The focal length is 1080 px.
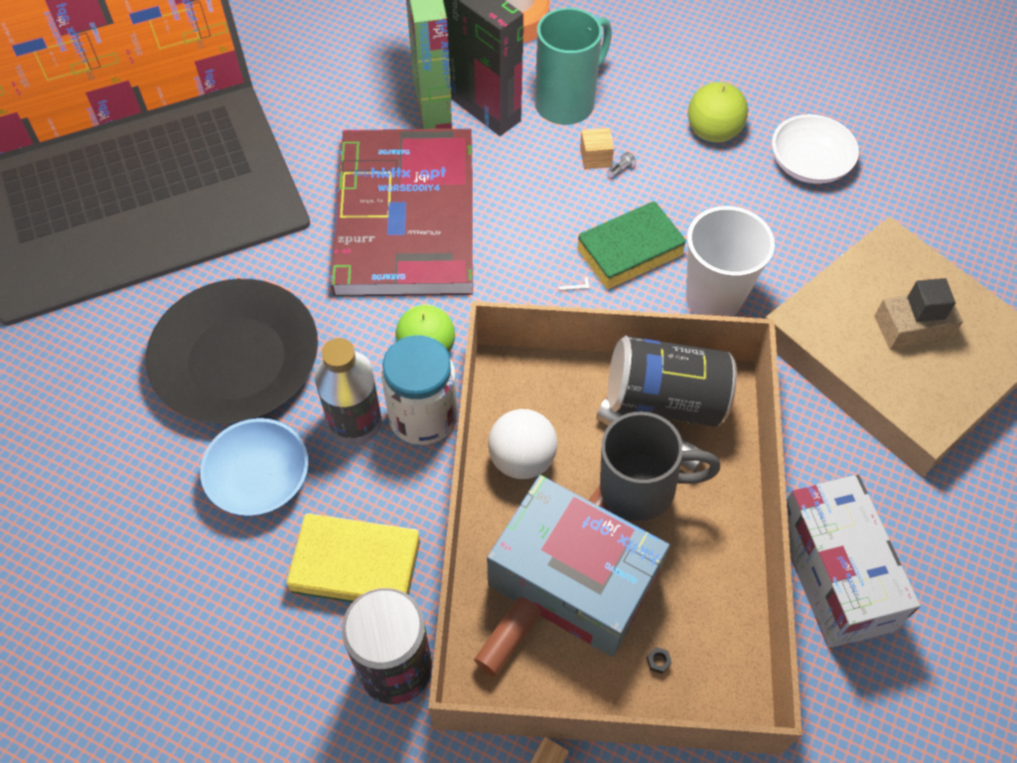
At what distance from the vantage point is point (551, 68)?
122.3cm

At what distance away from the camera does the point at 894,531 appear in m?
1.03

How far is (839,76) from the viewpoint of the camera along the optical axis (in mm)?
1337

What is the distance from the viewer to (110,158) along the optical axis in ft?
4.08

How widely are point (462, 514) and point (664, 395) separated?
224mm

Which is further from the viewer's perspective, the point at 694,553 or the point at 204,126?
the point at 204,126

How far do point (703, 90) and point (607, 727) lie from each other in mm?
730

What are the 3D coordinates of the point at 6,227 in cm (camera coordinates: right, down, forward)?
(-55.7, -17.1, 119.4)

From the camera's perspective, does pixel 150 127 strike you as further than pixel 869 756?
Yes

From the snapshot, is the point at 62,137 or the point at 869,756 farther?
the point at 62,137

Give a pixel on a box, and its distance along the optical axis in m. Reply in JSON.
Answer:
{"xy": [905, 381], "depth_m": 1.067}

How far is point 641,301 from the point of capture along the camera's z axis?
1.16 metres

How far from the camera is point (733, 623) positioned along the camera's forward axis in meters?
0.98

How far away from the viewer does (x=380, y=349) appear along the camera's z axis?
1131mm

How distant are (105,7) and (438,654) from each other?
78.0cm

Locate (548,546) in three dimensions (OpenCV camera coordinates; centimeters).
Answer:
(3.5, 14.4, 94.0)

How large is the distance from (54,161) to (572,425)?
0.68 metres

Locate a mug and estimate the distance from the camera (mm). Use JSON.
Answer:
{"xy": [646, 459], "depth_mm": 1031}

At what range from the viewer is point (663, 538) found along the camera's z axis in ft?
3.35
